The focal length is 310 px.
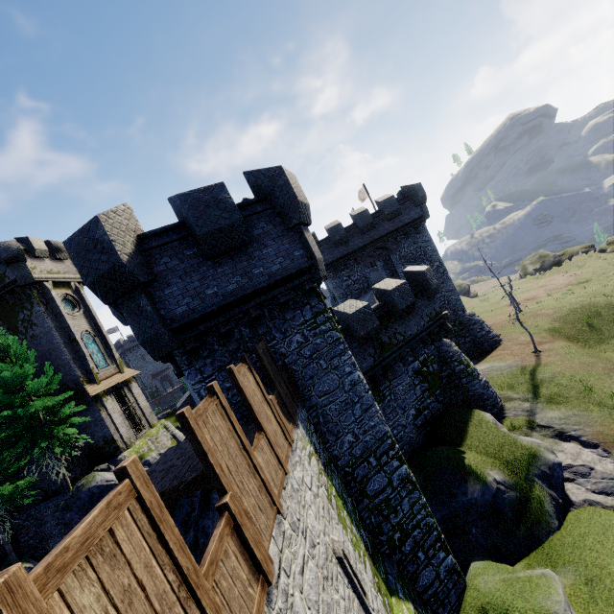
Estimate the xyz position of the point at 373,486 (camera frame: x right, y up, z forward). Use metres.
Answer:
(2.19, -5.91, 10.09)

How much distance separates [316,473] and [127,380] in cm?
2982

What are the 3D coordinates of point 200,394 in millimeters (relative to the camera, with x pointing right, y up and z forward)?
(-2905, -2406, 8414)

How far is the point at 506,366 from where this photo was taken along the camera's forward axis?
22.2 m

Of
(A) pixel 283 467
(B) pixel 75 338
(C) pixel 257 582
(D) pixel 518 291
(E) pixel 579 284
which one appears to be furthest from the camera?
(D) pixel 518 291

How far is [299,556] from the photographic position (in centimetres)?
460

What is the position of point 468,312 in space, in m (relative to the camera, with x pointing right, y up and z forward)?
(14.49, -0.47, 27.52)

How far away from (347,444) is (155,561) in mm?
8367

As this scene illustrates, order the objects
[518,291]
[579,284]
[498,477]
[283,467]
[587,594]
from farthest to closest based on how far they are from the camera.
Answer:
1. [518,291]
2. [579,284]
3. [498,477]
4. [587,594]
5. [283,467]

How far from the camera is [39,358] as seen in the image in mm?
26141

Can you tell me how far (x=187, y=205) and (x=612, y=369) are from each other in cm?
2432

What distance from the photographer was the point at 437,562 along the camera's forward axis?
34.9 ft

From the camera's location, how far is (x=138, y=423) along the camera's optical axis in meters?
29.9

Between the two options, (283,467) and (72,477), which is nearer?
(283,467)

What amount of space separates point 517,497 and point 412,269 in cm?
1235

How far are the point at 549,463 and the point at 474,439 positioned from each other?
121 inches

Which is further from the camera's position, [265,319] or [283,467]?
[265,319]

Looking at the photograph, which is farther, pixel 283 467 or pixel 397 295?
pixel 397 295

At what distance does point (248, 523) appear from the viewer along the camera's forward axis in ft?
12.1

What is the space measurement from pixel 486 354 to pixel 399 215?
13850mm

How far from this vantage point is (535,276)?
61969 mm

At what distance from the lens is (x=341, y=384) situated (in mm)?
10203

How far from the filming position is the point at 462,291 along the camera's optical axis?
73938 mm
